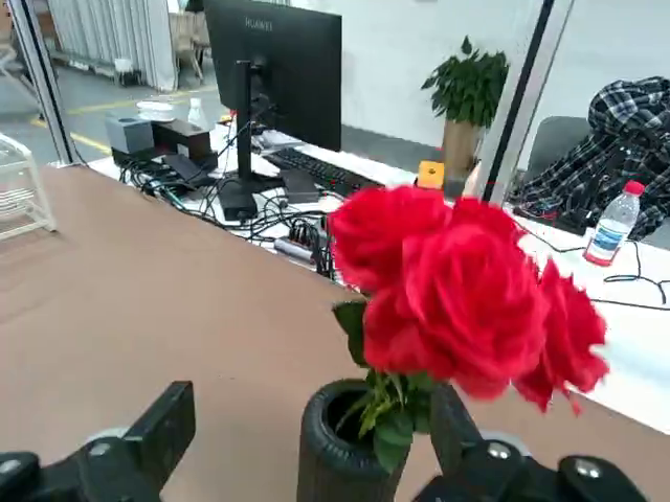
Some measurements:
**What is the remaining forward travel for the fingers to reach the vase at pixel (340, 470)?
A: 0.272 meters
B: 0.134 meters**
B

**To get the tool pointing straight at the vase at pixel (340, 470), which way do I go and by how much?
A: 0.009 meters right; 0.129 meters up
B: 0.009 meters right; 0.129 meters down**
B

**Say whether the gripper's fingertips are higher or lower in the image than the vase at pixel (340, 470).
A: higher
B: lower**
A

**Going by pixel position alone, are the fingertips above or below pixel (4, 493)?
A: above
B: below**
A

